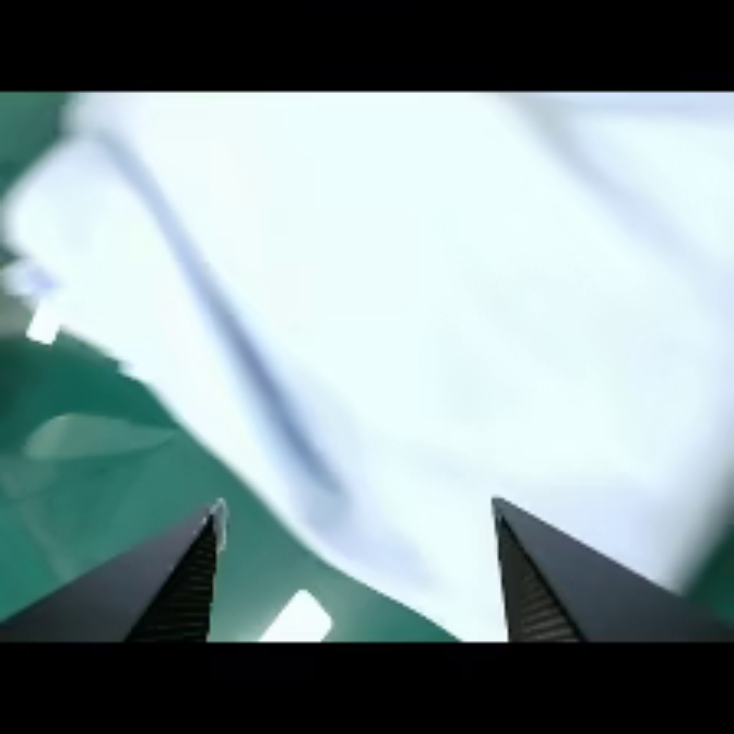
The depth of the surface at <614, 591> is 12 cm.
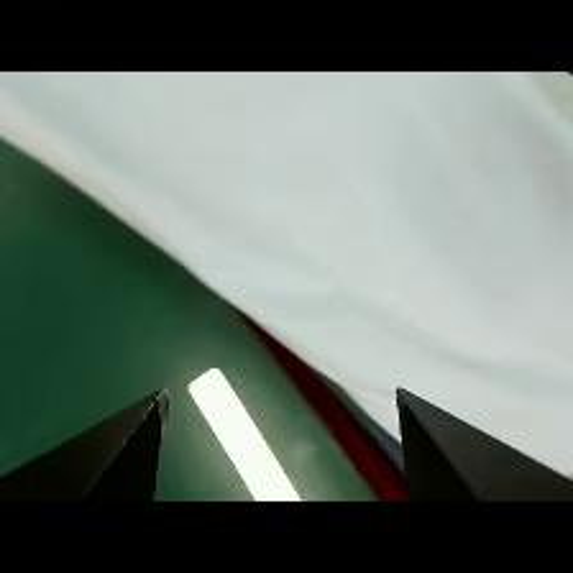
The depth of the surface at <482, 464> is 12 cm.
